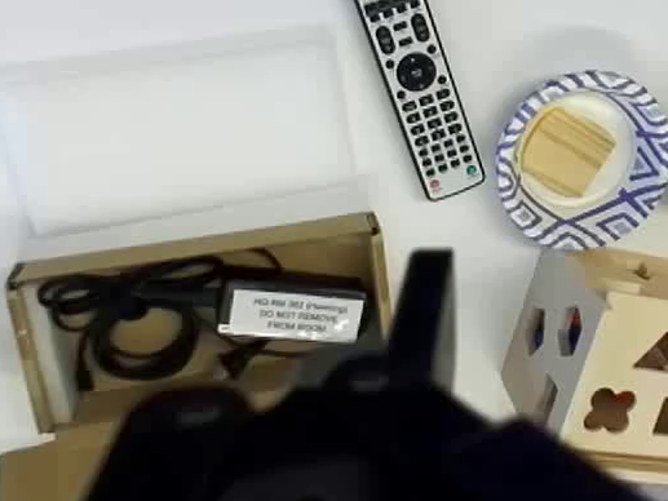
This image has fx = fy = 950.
the surface at (231, 335) camera range = 76 cm.
camera range to the surface at (558, 180) = 77 cm.
the surface at (40, 159) z-depth = 73 cm.
camera-to-surface at (478, 26) distance = 72 cm.
the surface at (465, 45) z-depth = 72 cm.
